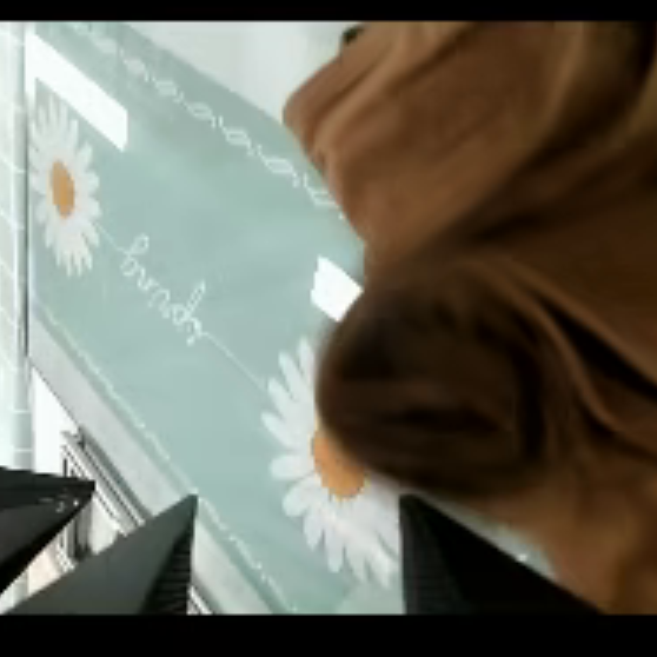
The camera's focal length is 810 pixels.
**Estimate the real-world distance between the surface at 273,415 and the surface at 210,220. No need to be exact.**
11 centimeters

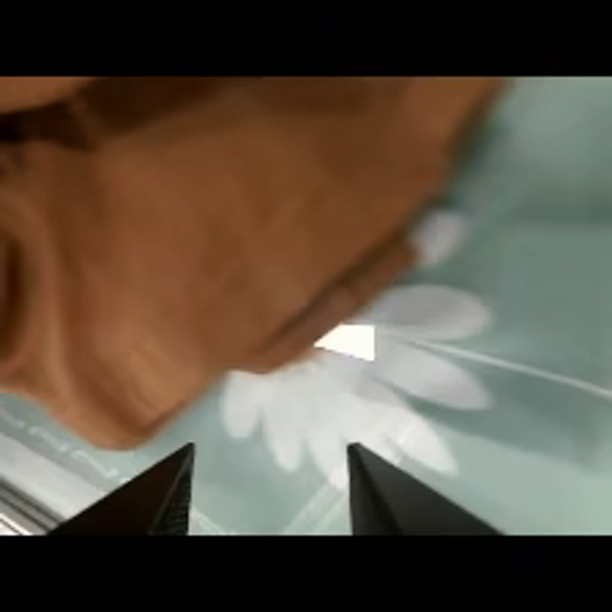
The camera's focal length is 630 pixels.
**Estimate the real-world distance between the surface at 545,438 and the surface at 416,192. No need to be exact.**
7 centimeters

